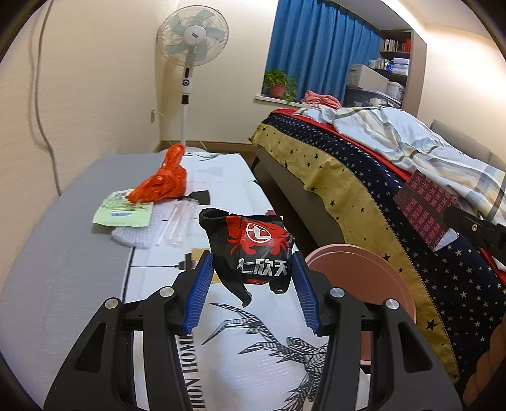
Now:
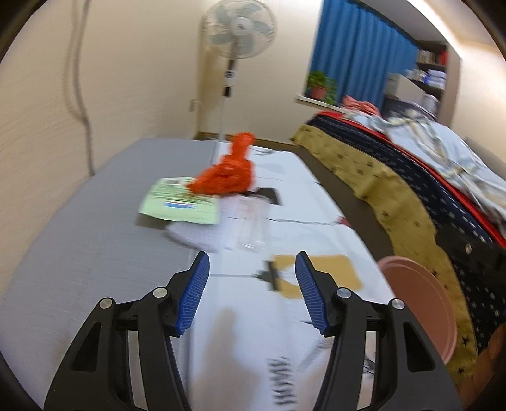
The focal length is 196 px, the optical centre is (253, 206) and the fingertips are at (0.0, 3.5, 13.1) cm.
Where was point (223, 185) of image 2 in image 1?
[157, 193]
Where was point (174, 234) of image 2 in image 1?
[117, 237]
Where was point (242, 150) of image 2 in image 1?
[175, 160]
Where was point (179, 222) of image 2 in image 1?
[120, 227]
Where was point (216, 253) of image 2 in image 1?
[146, 249]
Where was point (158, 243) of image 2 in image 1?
[108, 245]
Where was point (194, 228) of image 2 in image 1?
[131, 231]
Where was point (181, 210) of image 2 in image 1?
[122, 217]
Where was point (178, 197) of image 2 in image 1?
[122, 207]
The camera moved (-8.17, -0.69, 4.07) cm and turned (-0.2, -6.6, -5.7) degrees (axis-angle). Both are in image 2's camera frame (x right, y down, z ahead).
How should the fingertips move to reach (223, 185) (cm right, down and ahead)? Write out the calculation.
Same point in image 1: (157, 193)
Lens distortion: too large to triangulate
Depth by eye: about 28.5 cm
Right of the camera: about -4.4 cm
Down from the camera: about -3.2 cm
Offset = (right, down, depth) - fingertips = (-4.4, -3.2, 28.5) - (0.0, 3.5, 13.1) = (-4.4, -6.7, 15.4) cm
If I closed now, would that point be between the fingertips? no
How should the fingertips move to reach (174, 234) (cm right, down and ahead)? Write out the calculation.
Same point in image 1: (117, 237)
Lens distortion: too large to triangulate
Depth by eye: about 21.1 cm
Right of the camera: about -9.2 cm
Down from the camera: about 3.2 cm
Offset = (right, down, depth) - fingertips = (-9.2, 3.2, 21.1) - (0.0, 3.5, 13.1) = (-9.2, -0.3, 8.0) cm
If I closed now, would that point be between the fingertips? no
